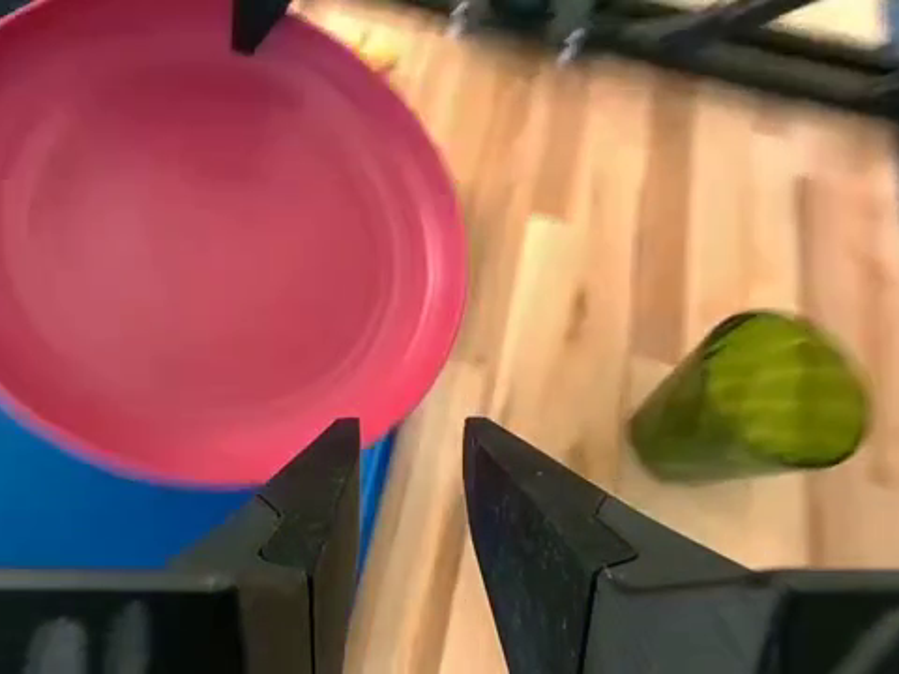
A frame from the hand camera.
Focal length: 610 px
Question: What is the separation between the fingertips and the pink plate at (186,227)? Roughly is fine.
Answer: 224 millimetres

